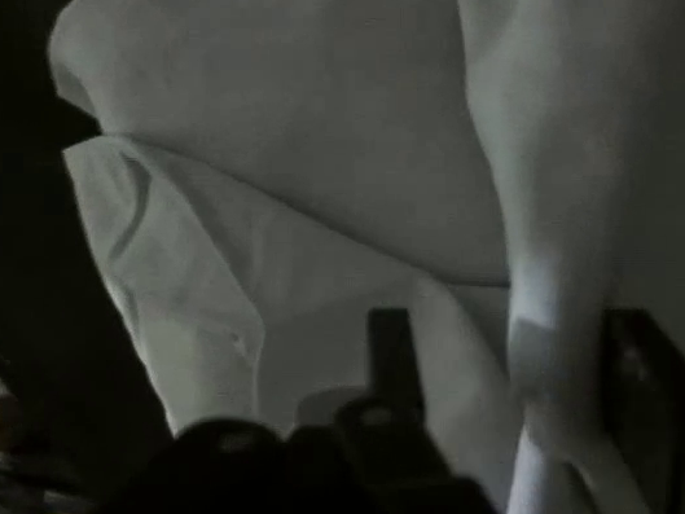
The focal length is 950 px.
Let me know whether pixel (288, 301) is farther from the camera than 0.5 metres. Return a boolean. False
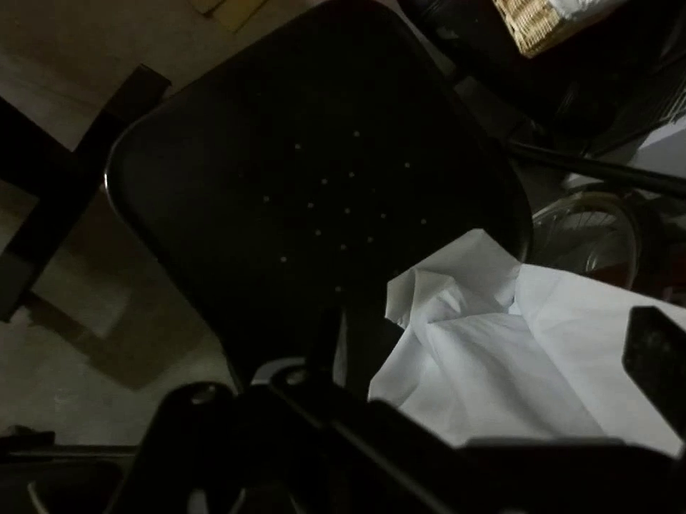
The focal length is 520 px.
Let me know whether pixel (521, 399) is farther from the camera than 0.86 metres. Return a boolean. False
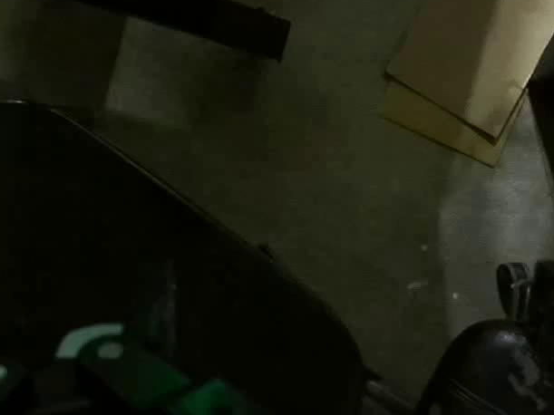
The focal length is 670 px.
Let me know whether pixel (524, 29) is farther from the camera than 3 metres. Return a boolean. False
